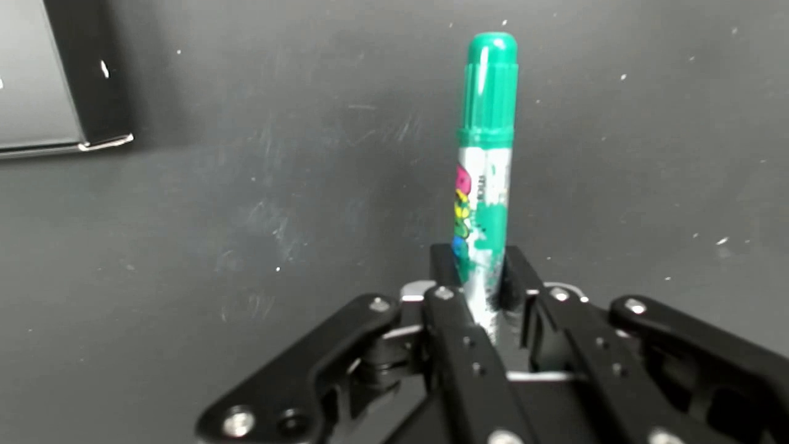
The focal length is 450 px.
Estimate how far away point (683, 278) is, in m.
0.227
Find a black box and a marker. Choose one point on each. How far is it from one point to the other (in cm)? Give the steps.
Black box: at (64, 100), depth ≈ 16.7 cm
Marker: at (486, 133), depth ≈ 14.2 cm
Difference across the image ≈ 15.2 cm
Depth difference = 16.7 − 14.2 = 2.5 cm
Distance = √(difference across the image² + depth difference²) = √(15.2² + 2.5²) = 15.4 cm
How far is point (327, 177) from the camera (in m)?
0.210
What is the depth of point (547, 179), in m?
0.210
